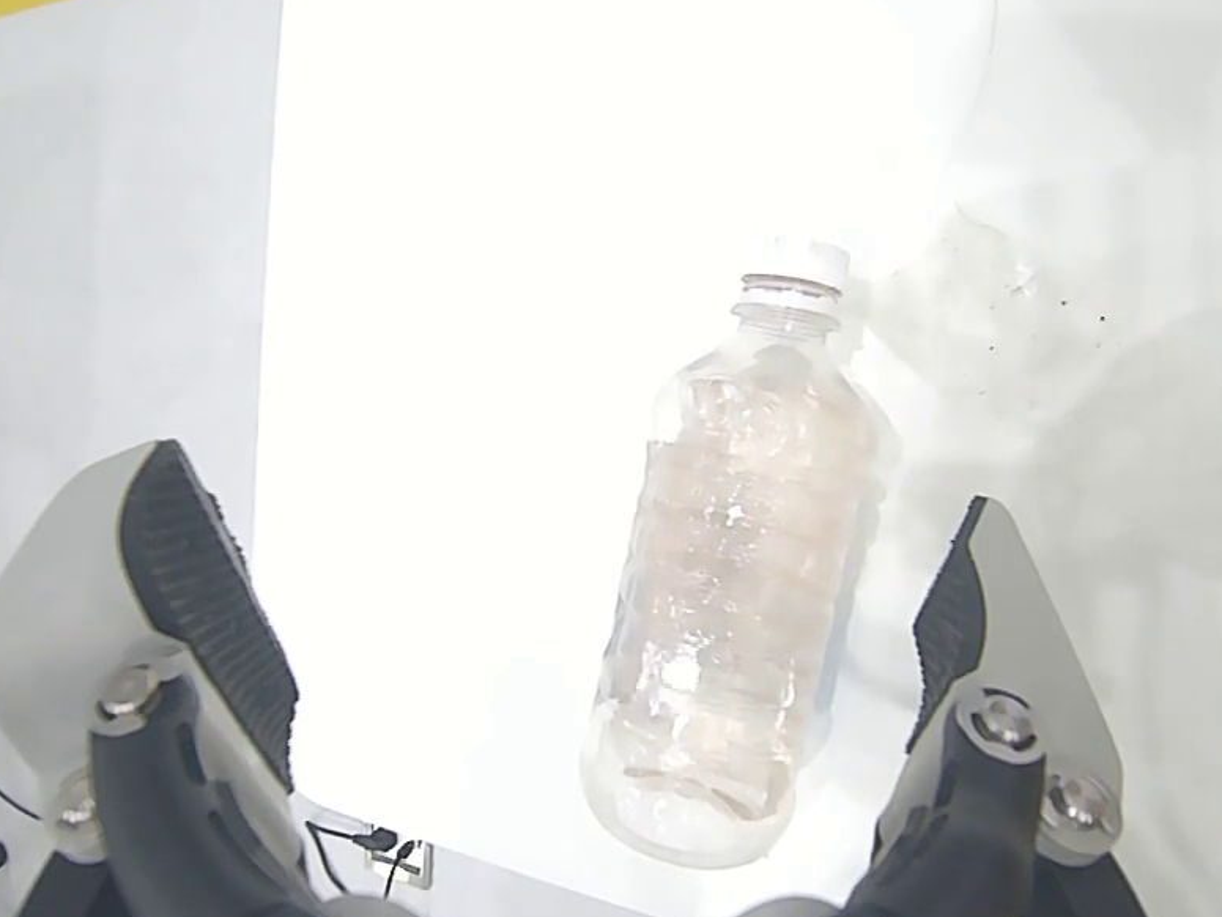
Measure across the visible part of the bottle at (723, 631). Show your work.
Physical span ≈ 18.0 cm
Edges: (676, 862), (803, 247)
Span in the image = √((803 − 676)² + (862 − 247)²) = 628 px
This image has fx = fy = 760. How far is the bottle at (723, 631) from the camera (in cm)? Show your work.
Distance = focal length × physical span / span in the image = 760 × 18.0 / 628 = 21.8 cm
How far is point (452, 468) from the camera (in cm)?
30.3
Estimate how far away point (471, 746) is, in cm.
30.7
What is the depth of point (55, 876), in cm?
7.5
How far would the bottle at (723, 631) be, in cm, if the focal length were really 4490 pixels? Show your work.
Distance = focal length × physical span / span in the image = 4490 × 18.0 / 628 = 128.7 cm
